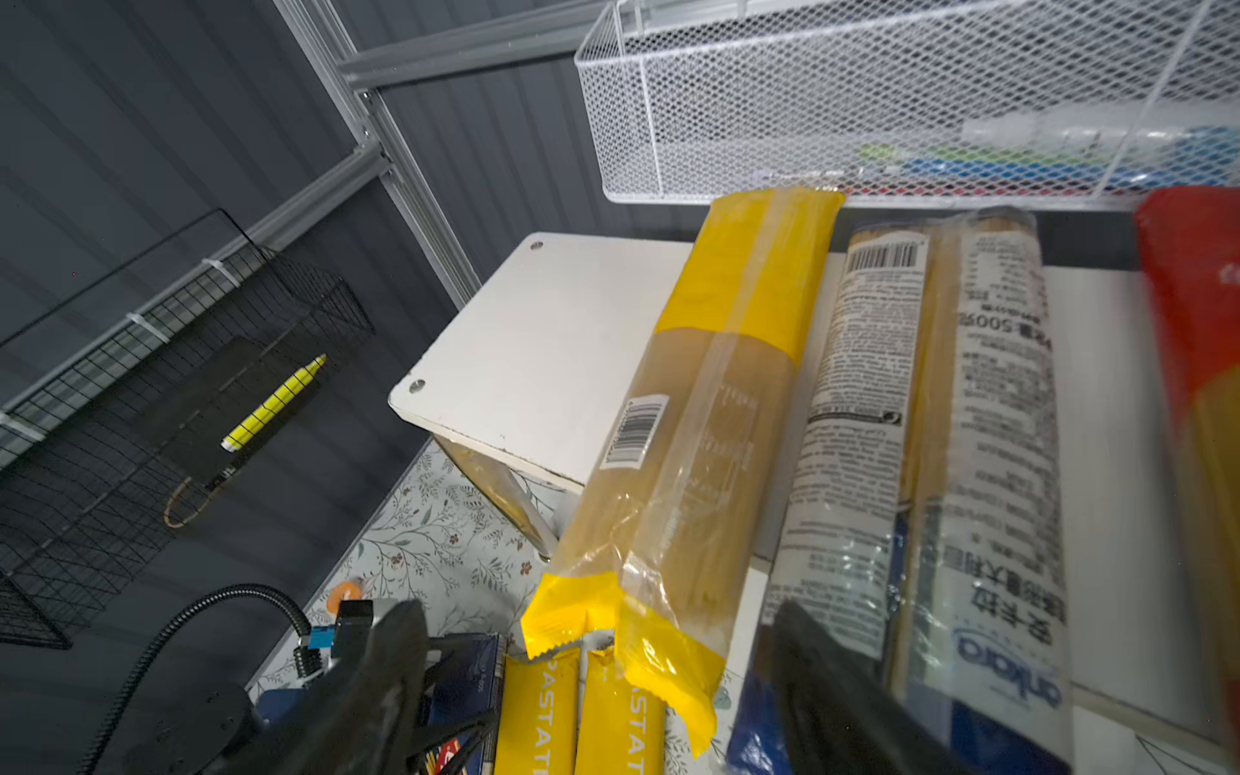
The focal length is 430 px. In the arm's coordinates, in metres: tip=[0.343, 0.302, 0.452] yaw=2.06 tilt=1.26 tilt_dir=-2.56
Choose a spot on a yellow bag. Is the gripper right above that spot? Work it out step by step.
Yellow bag: pixel (704, 430)
Spot straight below the gripper: (651, 698)
Gap right in the picture ≈ 0.034 m
Gap up in the picture ≈ 0.087 m
Picture right, in the arm's axes = (cos(yaw), sin(yaw)) = (cos(2.06), sin(2.06)) = (-0.470, 0.883)
Picture up, in the arm's axes = (-sin(yaw), cos(yaw)) = (-0.883, -0.470)
Move = gap right · picture right + gap up · picture up = 0.034 · (-0.470, 0.883) + 0.087 · (-0.883, -0.470) = (-0.093, -0.011) m
New position = tip + move = (0.343, 0.302) + (-0.093, -0.011) = (0.250, 0.291) m
Length of the move = √((-0.093)² + (-0.011)²) = 0.094 m
Lined up (within 0.02 m)? 0.094 ≥ 0.02, so no
